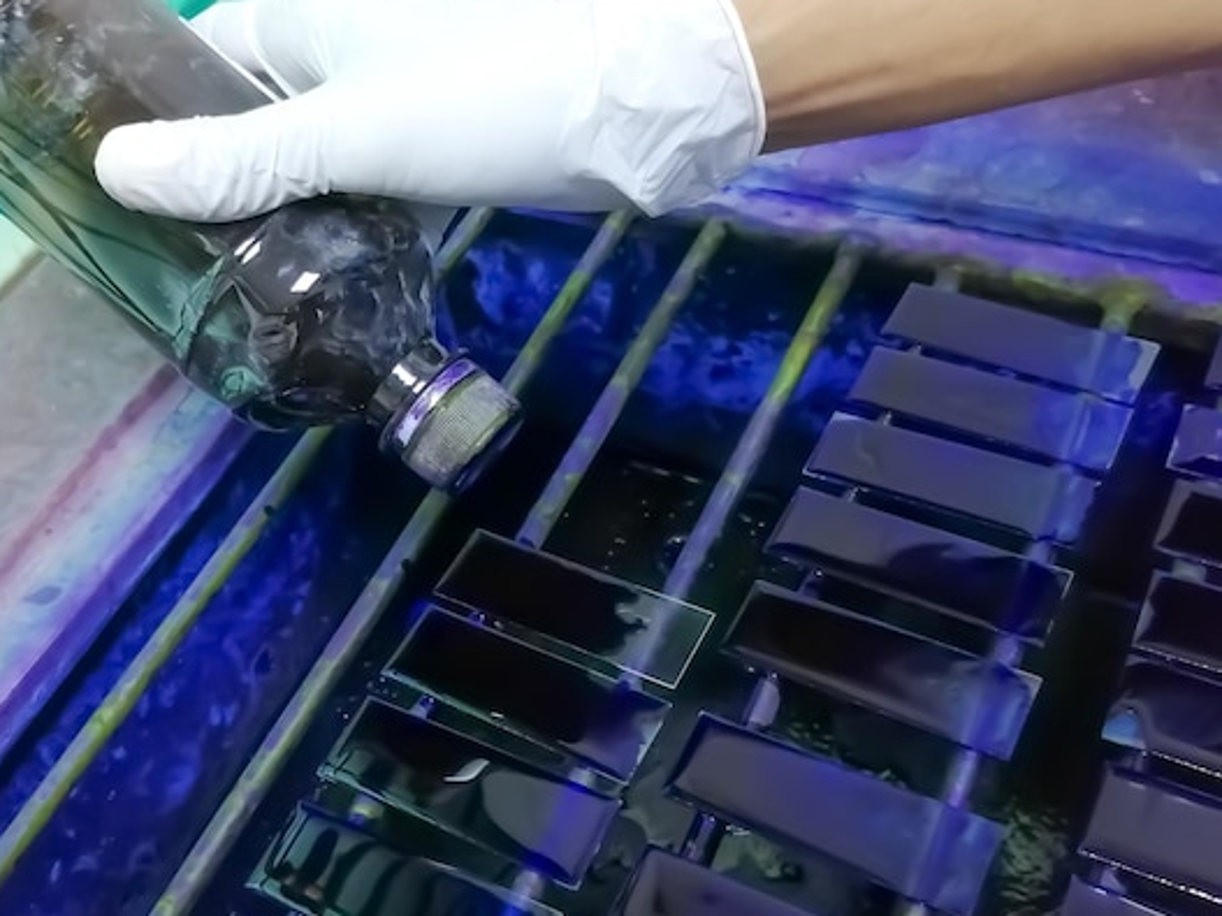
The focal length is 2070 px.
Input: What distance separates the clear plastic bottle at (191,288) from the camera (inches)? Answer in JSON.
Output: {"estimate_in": 21.4}
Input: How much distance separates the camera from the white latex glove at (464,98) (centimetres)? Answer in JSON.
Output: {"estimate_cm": 54.2}
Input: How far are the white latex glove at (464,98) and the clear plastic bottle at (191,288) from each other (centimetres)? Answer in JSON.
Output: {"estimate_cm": 8.7}
